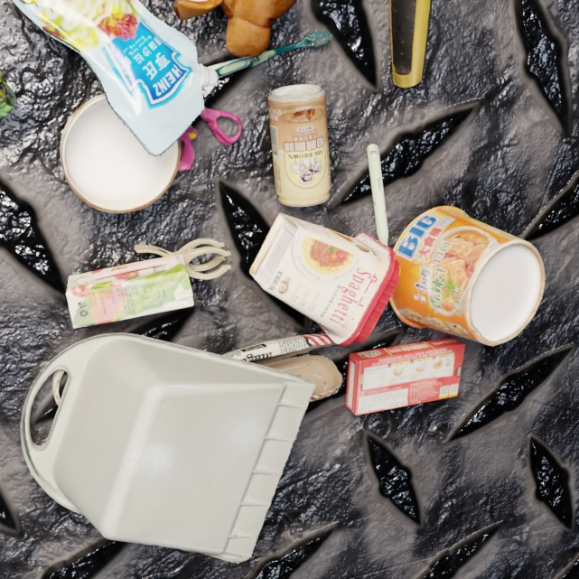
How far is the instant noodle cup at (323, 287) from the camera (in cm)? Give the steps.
Endpoints: (265, 238), (386, 305)
Real span: about 14.9 cm
Apparent span = sqrt((386 - 265)^2 + (305 - 238)^2) = 138 px
Focal length: about 830 px
Distance from the camera = focal length * real span / apparent span = 830 * 14.9 / 138 = 89.6 cm
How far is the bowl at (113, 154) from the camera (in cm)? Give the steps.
Endpoints: (63, 128), (165, 192)
Real span: about 11.4 cm
Apparent span = sqrt((165 - 63)^2 + (192 - 128)^2) = 120 px
Distance from the camera = focal length * real span / apparent span = 830 * 11.4 / 120 = 78.8 cm
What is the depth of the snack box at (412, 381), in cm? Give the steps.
Endpoints: (347, 384), (462, 363)
Real span: about 14.6 cm
Apparent span = sqrt((462 - 347)^2 + (384 - 363)^2) = 117 px
Distance from the camera = focal length * real span / apparent span = 830 * 14.6 / 117 = 103.6 cm
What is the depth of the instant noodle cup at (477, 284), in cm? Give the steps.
Endpoints: (393, 294), (543, 293)
Real span: about 17.1 cm
Apparent span = sqrt((543 - 393)^2 + (294 - 293)^2) = 150 px
Distance from the camera = focal length * real span / apparent span = 830 * 17.1 / 150 = 94.6 cm
